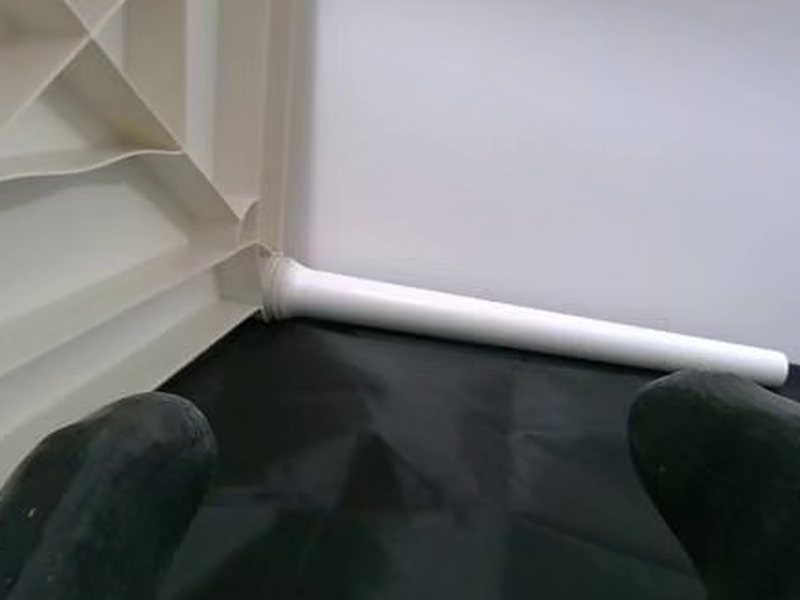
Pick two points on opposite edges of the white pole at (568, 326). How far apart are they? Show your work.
Actual size ≈ 38.8 cm
Opposite edges: (265, 285), (785, 356)
Apparent size = sqrt((785 - 265)^2 + (356 - 285)^2) = 525 px
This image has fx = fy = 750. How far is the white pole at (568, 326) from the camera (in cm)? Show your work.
Distance from the camera = focal length * actual size / apparent size = 750 * 38.8 / 525 = 55.4 cm
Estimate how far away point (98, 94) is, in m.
0.280
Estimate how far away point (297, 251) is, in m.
0.592
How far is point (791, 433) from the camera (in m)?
0.077
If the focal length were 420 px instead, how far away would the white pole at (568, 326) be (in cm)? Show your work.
Distance from the camera = focal length * actual size / apparent size = 420 * 38.8 / 525 = 31.0 cm
